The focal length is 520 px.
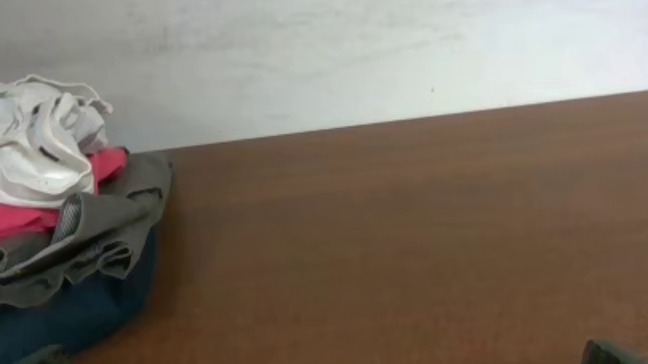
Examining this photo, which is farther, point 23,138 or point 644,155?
point 644,155

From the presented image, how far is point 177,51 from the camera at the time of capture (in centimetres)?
57.8

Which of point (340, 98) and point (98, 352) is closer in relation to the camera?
point (98, 352)

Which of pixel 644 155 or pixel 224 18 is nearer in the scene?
pixel 644 155

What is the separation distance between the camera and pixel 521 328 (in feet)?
1.059

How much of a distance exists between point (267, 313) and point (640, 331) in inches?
9.34

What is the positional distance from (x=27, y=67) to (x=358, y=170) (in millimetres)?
384

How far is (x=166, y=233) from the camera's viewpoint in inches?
18.36

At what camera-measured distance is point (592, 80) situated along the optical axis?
2.028 feet

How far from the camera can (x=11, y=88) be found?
42.3 cm

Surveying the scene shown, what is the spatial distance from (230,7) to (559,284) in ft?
1.385

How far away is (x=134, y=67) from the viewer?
22.96 inches

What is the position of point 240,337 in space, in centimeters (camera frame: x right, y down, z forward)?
(-5.6, 10.4, 34.4)

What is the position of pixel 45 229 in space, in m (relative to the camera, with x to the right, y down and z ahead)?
(-0.184, 0.031, 0.342)

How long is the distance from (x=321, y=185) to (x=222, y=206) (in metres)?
0.097

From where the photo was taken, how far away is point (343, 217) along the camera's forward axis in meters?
0.454

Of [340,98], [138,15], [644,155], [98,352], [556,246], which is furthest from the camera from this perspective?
[340,98]

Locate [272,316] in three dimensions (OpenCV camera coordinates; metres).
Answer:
(-0.036, 0.093, 0.357)

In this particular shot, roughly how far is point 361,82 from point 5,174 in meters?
0.383

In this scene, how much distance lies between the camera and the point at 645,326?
31.1 centimetres

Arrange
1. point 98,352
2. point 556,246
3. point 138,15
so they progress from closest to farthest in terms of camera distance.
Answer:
point 98,352 < point 556,246 < point 138,15

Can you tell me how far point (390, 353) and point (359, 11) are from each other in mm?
384

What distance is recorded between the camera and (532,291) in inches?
13.72
